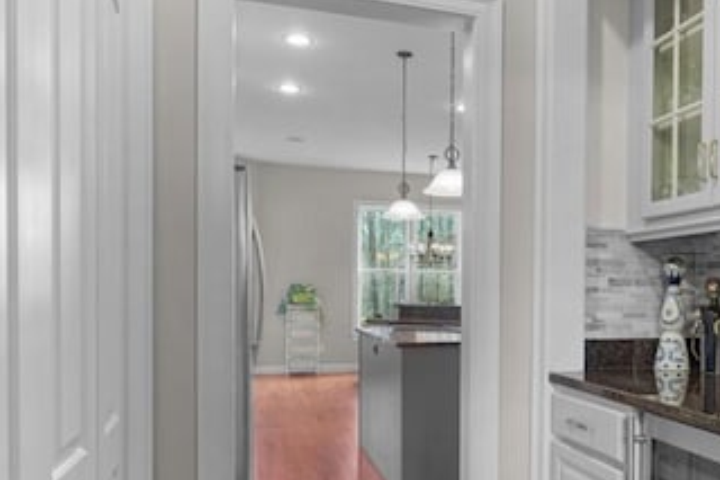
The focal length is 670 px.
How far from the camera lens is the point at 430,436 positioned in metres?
3.58

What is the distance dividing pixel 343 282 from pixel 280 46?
5.11 meters

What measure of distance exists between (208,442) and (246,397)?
126cm

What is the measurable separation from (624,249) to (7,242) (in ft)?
5.93

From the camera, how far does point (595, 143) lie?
221 cm

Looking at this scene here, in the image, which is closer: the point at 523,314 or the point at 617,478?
the point at 617,478

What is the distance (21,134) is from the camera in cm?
104

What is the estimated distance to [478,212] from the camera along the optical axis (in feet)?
7.04

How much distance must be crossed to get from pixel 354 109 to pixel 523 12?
4269 mm

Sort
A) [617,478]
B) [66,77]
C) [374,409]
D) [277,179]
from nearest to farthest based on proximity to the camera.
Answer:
[66,77], [617,478], [374,409], [277,179]

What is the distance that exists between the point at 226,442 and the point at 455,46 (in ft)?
11.0

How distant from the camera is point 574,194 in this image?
210cm

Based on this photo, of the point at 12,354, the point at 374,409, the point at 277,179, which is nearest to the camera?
the point at 12,354

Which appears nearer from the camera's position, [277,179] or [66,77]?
[66,77]

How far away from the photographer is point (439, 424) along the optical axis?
3587 millimetres

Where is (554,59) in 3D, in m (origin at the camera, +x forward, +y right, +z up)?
(2.12, 0.64, 0.58)

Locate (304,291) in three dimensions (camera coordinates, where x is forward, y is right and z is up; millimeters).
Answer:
(9342, -669, -718)

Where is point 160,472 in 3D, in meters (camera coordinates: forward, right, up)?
(2.00, -0.54, -0.66)

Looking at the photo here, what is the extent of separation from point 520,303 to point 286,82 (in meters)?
4.05

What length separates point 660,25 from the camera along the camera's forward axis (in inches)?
82.0

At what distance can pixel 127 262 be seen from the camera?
6.07ft

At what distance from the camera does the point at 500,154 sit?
2.14 meters

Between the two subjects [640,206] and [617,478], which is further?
[640,206]
